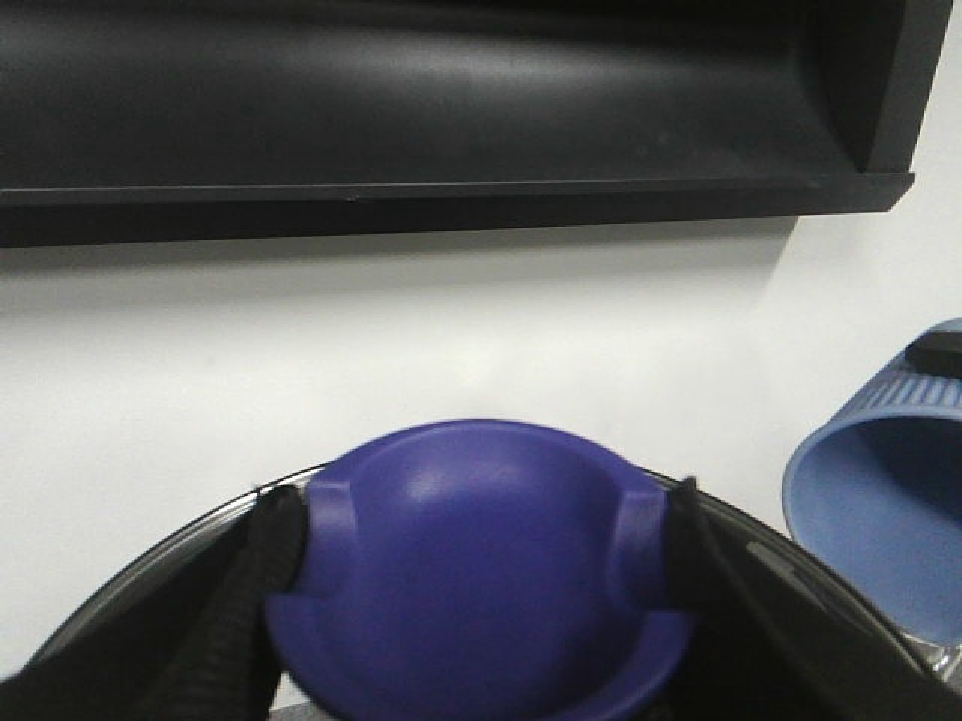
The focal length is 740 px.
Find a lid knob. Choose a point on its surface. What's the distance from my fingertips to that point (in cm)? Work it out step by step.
Where the fingertips would meet: pixel (479, 541), depth ≈ 11.6 cm
Lid knob: pixel (477, 571), depth ≈ 11.4 cm
Forward = object depth - fingertip depth = 11.4 - 11.6 = -0.2 cm
Right of the fingertips ≈ 0.0 cm
Down from the fingertips ≈ 0.4 cm
Distance = √(forward² + right² + down²) = √((-0.2)² + 0.0² + 0.4²) = 0.4 cm
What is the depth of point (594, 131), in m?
0.365
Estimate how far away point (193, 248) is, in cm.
35.5
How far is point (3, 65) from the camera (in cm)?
27.7
